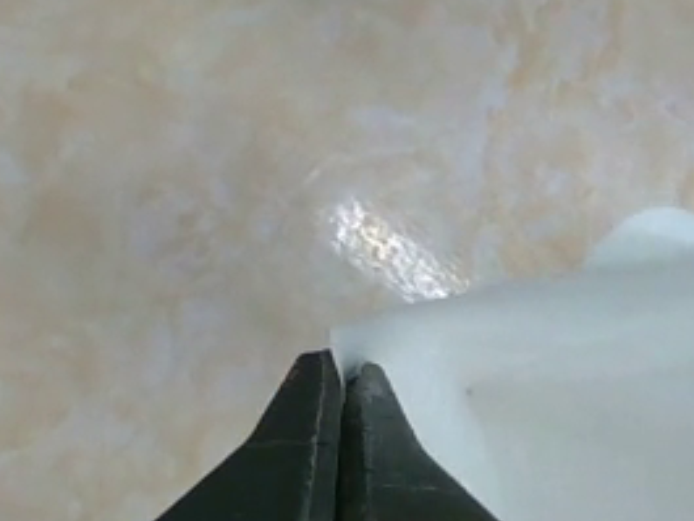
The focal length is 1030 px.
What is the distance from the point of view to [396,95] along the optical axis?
1.432ft

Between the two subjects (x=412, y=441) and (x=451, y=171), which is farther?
(x=451, y=171)

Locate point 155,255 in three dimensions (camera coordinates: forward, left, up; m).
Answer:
(0.404, 0.076, 0.002)

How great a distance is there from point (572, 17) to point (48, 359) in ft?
0.886

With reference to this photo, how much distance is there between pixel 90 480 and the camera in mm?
386

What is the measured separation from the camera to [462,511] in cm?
9.1

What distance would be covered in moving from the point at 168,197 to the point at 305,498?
326 mm

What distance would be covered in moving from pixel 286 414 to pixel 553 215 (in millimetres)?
339

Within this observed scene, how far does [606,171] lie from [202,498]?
38.5 cm

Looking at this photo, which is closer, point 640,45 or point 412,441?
point 412,441

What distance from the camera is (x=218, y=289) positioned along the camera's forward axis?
407 millimetres

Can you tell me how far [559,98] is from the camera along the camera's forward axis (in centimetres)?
45.3

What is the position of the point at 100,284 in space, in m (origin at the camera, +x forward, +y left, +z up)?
(0.398, 0.096, -0.009)

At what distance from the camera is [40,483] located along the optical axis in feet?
1.253

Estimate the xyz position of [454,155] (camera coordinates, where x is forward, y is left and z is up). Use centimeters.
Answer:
(43.8, -4.6, 4.5)

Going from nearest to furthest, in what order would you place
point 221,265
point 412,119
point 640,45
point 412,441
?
point 412,441 → point 221,265 → point 412,119 → point 640,45

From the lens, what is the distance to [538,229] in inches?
17.34

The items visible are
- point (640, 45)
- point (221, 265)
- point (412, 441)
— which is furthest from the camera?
point (640, 45)

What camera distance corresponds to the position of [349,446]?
0.359 feet

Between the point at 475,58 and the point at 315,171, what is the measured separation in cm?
8.9

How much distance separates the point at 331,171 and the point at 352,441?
1.048 feet

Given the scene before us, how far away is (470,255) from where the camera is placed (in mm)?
432

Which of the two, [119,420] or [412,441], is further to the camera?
[119,420]
